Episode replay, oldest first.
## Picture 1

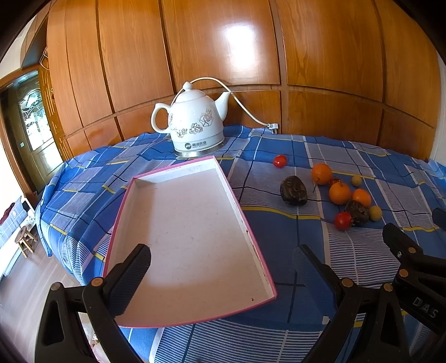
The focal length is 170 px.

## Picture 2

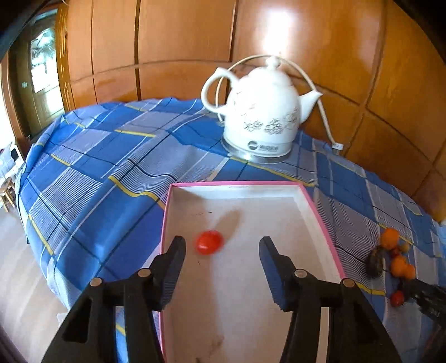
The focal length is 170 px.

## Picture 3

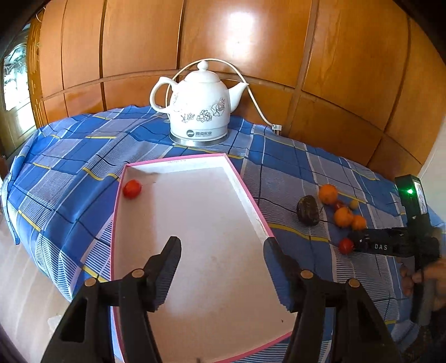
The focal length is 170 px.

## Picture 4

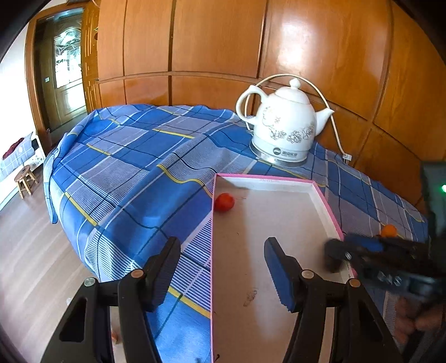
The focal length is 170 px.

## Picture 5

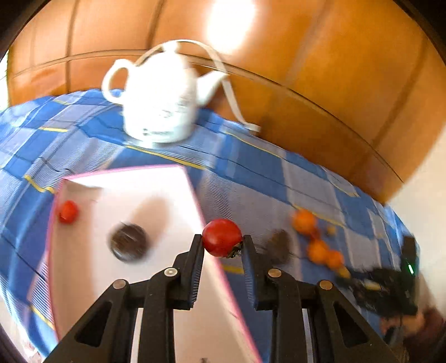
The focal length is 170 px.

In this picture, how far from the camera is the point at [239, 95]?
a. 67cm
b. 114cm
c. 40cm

c. 40cm

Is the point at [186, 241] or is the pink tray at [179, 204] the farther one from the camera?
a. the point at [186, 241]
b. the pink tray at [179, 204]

b. the pink tray at [179, 204]

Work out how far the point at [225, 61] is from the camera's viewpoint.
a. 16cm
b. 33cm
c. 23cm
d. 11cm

b. 33cm

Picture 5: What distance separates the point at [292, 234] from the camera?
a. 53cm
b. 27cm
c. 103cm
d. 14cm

b. 27cm

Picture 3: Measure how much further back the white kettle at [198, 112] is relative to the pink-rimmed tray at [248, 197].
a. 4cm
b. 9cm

b. 9cm

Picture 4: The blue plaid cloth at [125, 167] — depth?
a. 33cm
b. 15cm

a. 33cm

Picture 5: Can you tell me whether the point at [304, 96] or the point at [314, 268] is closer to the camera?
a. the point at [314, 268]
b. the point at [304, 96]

a. the point at [314, 268]

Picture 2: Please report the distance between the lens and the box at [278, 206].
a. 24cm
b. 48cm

a. 24cm

